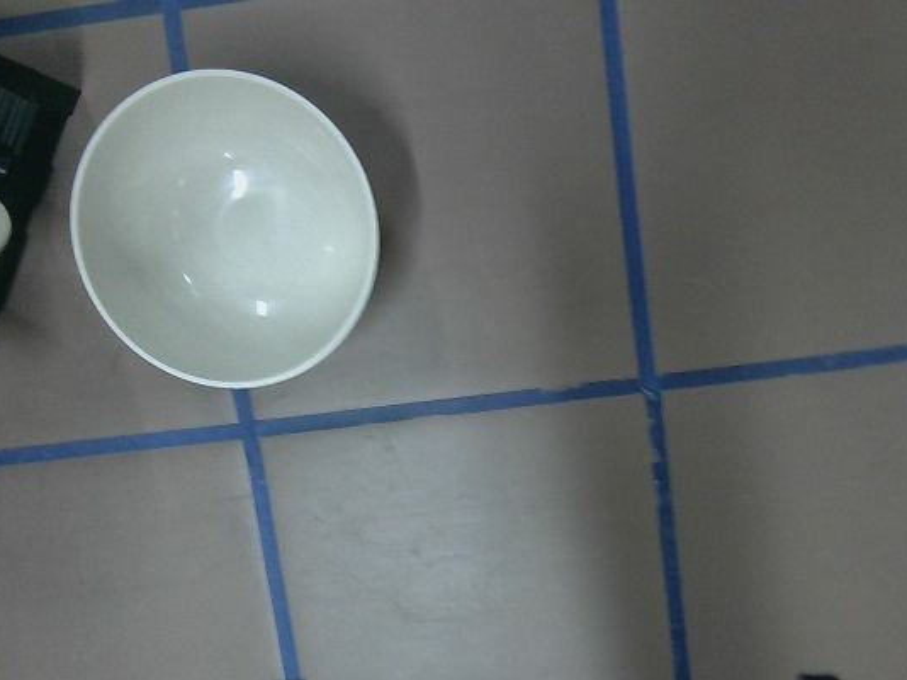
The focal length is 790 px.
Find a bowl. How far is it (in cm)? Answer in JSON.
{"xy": [226, 228], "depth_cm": 45.1}
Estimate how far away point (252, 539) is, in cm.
47.8
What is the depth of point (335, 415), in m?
0.466
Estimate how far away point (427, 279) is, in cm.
45.3
